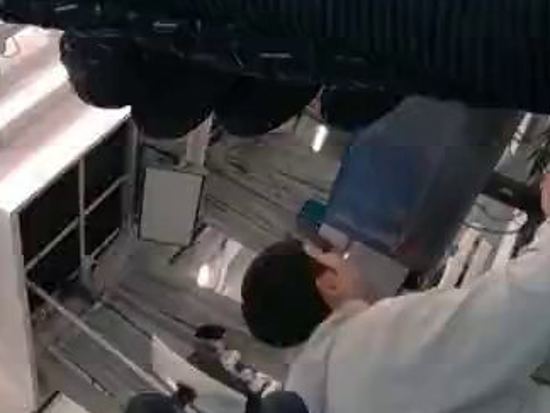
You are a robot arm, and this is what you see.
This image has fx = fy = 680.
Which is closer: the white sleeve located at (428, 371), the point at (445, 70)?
That would be the point at (445, 70).
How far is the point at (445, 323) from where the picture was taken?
Around 933 millimeters.
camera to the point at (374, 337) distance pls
The point at (374, 337) sits about 976 millimeters away.
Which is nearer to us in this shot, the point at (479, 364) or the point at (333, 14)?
That's the point at (333, 14).
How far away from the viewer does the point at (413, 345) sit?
Roughly 938 millimeters from the viewpoint.
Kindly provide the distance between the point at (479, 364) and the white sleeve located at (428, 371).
approx 62 millimeters
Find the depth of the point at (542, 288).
Roughly 892 millimeters.
